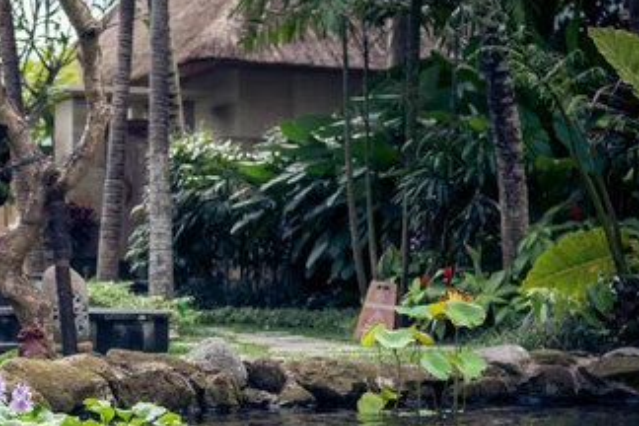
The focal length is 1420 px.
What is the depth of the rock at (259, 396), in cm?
1253.9
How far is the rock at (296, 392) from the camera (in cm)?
1252.3
